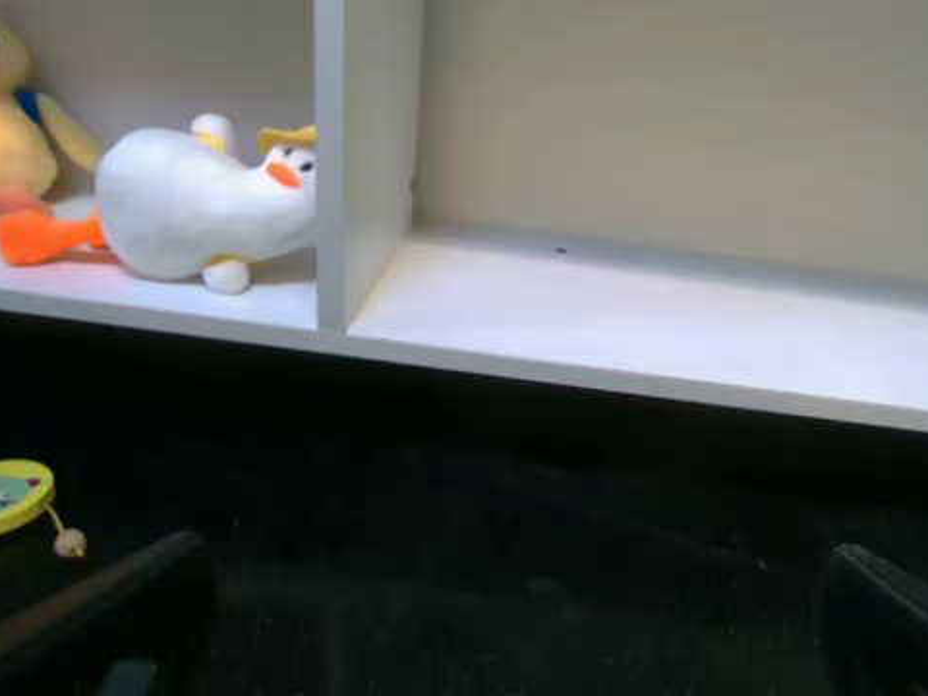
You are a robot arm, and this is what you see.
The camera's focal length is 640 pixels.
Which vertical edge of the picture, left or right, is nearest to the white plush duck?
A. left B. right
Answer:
A
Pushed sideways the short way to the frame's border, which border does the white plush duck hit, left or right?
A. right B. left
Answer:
B
